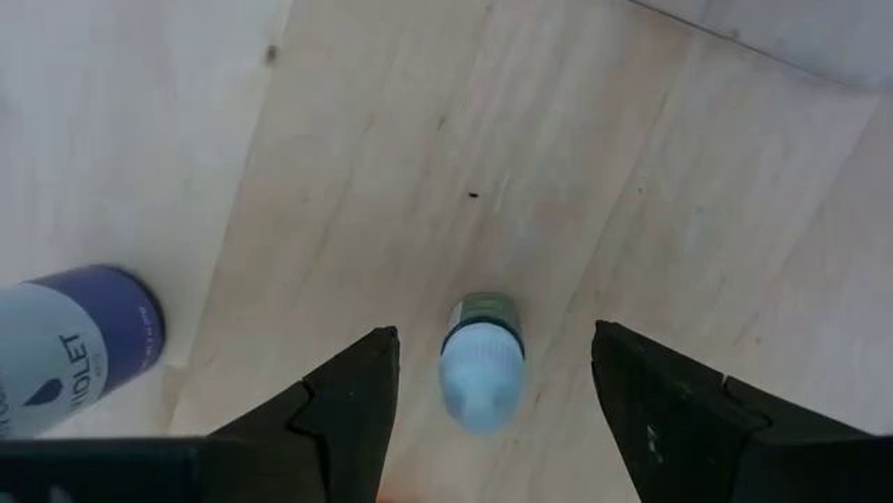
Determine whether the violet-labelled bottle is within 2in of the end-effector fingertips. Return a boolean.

false

